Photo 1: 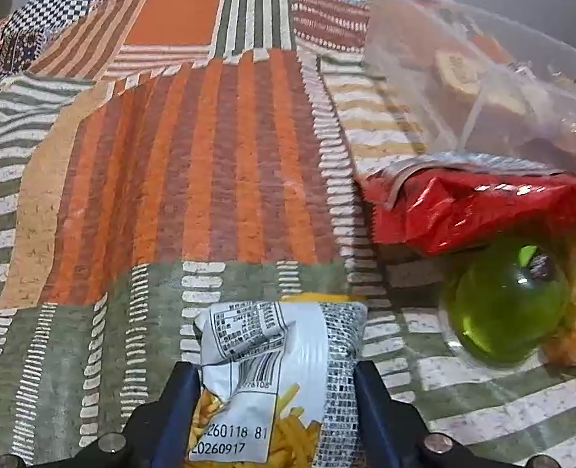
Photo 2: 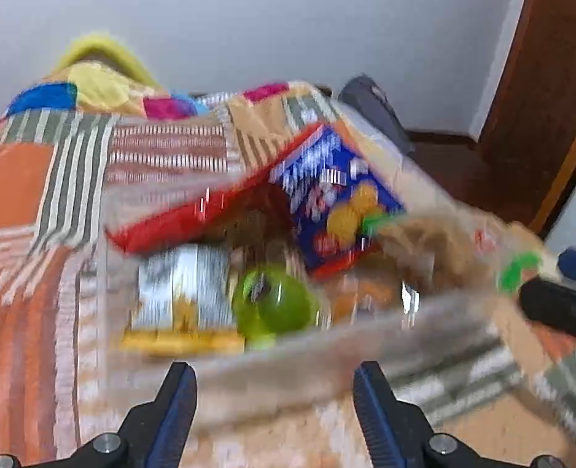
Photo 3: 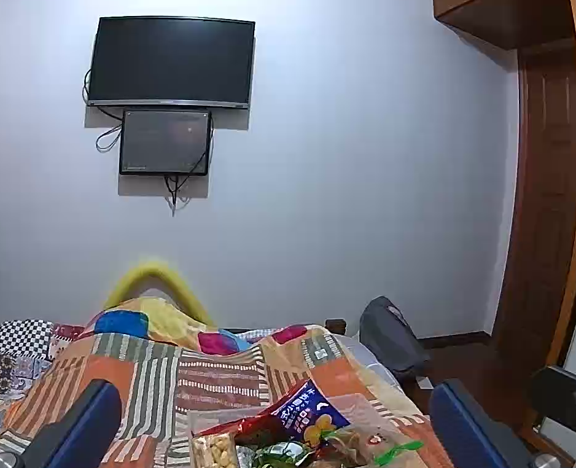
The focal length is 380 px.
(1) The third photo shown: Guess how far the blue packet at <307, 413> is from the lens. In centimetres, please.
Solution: approximately 43.7 centimeters
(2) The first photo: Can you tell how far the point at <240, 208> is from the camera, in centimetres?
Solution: approximately 17.7 centimeters
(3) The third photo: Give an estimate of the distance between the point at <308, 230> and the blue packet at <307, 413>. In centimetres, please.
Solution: approximately 143.9 centimeters
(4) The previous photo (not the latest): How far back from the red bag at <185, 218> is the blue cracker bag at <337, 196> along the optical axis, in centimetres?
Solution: approximately 3.3 centimeters
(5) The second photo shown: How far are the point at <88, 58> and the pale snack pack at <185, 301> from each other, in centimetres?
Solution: approximately 142.9 centimeters
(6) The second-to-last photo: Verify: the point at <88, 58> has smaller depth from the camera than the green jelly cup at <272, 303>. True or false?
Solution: false
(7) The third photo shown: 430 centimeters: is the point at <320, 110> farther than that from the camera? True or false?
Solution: false
